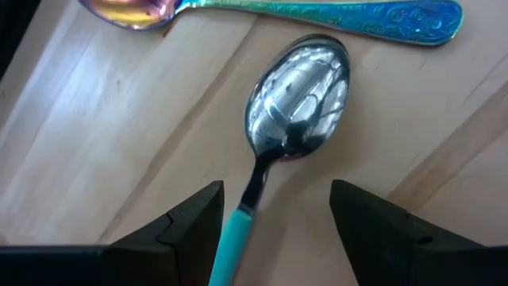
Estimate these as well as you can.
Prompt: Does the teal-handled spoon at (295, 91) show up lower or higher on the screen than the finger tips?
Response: Higher

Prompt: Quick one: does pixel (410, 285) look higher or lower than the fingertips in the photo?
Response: Lower

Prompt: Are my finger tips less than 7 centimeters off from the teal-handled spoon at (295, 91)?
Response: Yes

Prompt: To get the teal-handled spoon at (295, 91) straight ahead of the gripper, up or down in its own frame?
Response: Up

